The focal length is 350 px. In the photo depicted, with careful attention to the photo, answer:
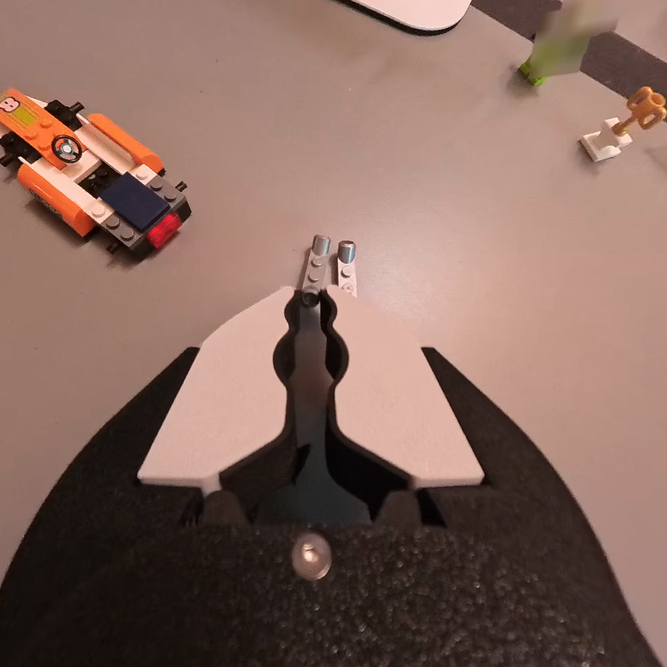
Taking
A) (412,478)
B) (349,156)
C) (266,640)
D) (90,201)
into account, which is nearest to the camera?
(266,640)

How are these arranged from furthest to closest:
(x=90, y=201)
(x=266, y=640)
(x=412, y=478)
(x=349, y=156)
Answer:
(x=349, y=156) → (x=90, y=201) → (x=412, y=478) → (x=266, y=640)

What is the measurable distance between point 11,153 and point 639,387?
11.83 inches

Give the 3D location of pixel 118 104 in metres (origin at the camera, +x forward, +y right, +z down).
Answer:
(0.160, -0.109, -0.116)

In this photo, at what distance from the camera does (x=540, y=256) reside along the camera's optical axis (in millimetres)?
180

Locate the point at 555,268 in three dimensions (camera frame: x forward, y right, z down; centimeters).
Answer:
(18.0, 11.1, -3.4)

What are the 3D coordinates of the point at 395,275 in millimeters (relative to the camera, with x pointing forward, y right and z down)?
(165, 29, -29)

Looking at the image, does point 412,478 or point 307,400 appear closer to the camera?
point 412,478

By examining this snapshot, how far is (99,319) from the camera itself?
13.9cm

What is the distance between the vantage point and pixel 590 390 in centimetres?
16.9

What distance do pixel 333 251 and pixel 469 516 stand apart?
0.406 feet

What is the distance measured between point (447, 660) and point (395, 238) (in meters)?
0.153

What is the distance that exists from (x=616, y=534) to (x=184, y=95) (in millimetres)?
283

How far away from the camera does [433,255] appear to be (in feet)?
0.560

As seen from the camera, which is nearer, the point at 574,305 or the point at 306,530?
the point at 306,530

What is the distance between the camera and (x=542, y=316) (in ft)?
0.568

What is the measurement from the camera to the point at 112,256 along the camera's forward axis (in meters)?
0.145

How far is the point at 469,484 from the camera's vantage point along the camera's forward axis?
6.7cm

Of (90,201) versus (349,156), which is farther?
(349,156)

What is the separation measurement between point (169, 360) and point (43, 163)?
0.342 feet

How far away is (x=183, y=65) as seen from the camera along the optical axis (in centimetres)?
17.1

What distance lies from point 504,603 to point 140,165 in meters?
0.176

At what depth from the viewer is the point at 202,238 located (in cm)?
15.3
